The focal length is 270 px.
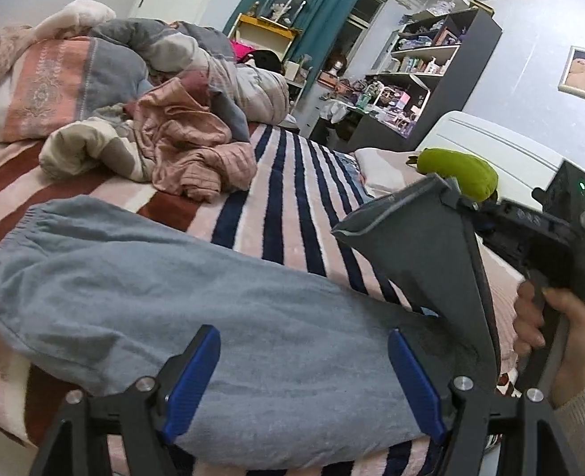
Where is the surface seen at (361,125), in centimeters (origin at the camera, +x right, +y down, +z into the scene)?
(40.0, -67.4, 149.8)

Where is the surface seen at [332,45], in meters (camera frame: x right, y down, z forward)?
(0.408, -2.097, 2.397)

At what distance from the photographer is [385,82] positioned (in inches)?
91.94

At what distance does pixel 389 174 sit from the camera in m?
0.98

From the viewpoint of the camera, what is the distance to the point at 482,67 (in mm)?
1248

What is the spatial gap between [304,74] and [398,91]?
1020mm

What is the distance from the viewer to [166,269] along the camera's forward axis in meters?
0.24

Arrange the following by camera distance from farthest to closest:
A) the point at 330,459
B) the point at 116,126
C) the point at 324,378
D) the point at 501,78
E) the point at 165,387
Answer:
the point at 501,78 > the point at 116,126 > the point at 324,378 > the point at 330,459 > the point at 165,387

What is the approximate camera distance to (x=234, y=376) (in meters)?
0.19

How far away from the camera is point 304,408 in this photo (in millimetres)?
177

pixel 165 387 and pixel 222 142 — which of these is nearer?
pixel 165 387

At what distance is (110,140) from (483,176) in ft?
3.78

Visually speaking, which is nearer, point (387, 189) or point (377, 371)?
point (377, 371)

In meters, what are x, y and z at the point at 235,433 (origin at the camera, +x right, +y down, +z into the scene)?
(-0.037, 0.119, 0.134)

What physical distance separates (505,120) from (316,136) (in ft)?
5.85

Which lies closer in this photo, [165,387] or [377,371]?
[165,387]

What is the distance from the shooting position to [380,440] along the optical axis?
0.588 ft

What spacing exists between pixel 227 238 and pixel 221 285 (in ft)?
0.35

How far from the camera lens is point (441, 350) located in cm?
30.9

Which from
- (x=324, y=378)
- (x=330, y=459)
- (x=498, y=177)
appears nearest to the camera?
(x=330, y=459)

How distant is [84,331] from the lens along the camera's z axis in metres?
0.12

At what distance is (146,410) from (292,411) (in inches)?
5.59

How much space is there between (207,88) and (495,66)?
1.87 metres
